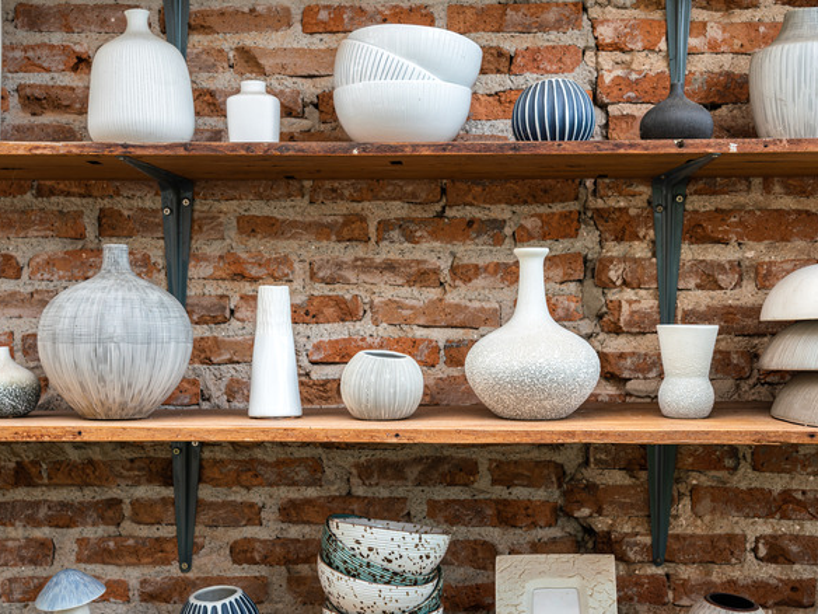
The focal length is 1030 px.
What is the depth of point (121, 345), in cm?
134.5
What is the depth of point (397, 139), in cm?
137.6
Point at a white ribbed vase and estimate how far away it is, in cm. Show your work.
Location: (115, 342)
Endpoints: (112, 419), (116, 244)
Size in the image = sqrt((116 - 112)^2 + (419 - 244)^2) = 175 px
True size ≈ 23.1 cm
Depth = focal length * true size / size in the image = 1030 * 23.1 / 175 = 136.0 cm
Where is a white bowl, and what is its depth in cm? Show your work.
Location: (402, 111)
Endpoints: (336, 111), (467, 111)
Size in the image = 467 - 336 = 131 px
True size ≈ 17.2 cm
Depth = focal length * true size / size in the image = 1030 * 17.2 / 131 = 135.2 cm
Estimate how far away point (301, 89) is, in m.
1.573
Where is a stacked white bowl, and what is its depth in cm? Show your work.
Location: (405, 83)
Endpoints: (335, 93), (478, 73)
Size in the image = sqrt((478 - 335)^2 + (93 - 73)^2) = 144 px
True size ≈ 19.1 cm
Depth = focal length * true size / size in the image = 1030 * 19.1 / 144 = 136.6 cm
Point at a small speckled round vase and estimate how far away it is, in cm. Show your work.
Location: (532, 356)
Endpoints: (530, 248), (534, 419)
Size in the image = sqrt((534 - 530)^2 + (419 - 248)^2) = 171 px
True size ≈ 22.7 cm
Depth = focal length * true size / size in the image = 1030 * 22.7 / 171 = 136.7 cm
